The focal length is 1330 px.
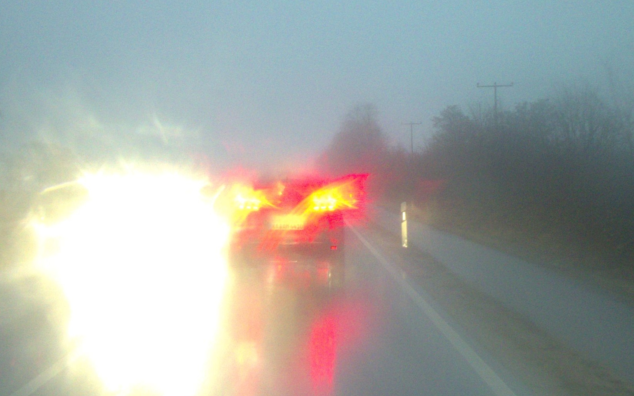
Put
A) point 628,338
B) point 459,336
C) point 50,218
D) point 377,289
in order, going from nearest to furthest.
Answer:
point 459,336, point 628,338, point 377,289, point 50,218

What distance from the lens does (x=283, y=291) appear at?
1879 cm

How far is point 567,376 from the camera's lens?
10993 millimetres

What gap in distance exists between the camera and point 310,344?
18818 millimetres

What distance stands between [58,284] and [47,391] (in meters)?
21.9

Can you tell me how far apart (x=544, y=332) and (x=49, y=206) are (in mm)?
18977

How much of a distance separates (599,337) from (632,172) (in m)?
11.9

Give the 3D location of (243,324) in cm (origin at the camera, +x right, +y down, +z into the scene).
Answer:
(-104, 177, 1882)

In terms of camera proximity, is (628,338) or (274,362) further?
(274,362)

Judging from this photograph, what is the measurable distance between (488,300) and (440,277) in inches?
126

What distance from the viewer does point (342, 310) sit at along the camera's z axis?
18.9 metres

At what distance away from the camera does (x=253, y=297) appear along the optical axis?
741 inches

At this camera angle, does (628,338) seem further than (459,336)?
Yes

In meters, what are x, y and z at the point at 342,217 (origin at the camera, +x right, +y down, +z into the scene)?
(0.36, 0.27, 18.89)

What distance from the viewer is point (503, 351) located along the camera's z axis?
41.5ft

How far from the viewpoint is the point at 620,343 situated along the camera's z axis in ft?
46.0

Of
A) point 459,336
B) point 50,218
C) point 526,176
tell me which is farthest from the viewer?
point 526,176

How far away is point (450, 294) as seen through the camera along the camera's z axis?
19.1m

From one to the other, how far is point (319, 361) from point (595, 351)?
6207mm

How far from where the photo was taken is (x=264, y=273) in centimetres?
1889

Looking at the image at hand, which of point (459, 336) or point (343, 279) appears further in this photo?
point (343, 279)

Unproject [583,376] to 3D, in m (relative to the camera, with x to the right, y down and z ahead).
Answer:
(2.31, 1.53, 11.52)

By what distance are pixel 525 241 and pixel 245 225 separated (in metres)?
19.7
